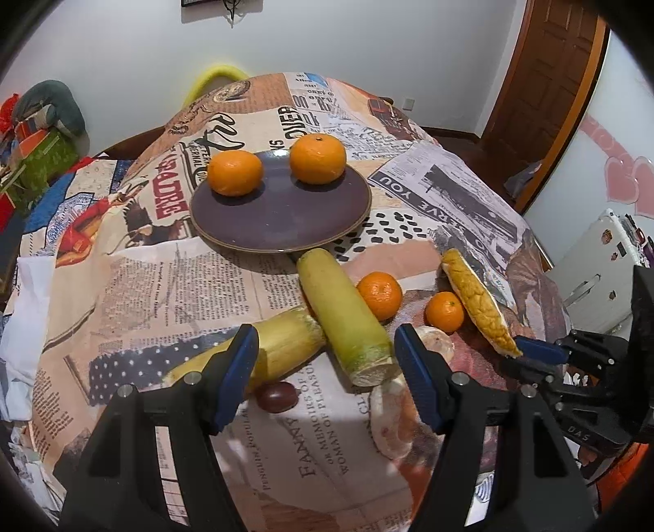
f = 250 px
Please identify which of the spot at (422, 430) and the spot at (248, 209) is nearest the camera.
Answer:
The spot at (422, 430)
What's the distance from my viewpoint to the spot at (310, 236)? Roughly is fine.
Answer:
9 inches
Less than 4 inches between the lens and the spot at (253, 187)? (Y/N)
Answer:
N
what depth is the spot at (312, 106) at
Roughly is fine.
Answer:
19 inches
What's the range from the camera to the spot at (294, 133)? Roughly is fine.
Answer:
15 inches
At what distance from the camera does the spot at (512, 164) appear? Roughly is fine.
Answer:
61 inches
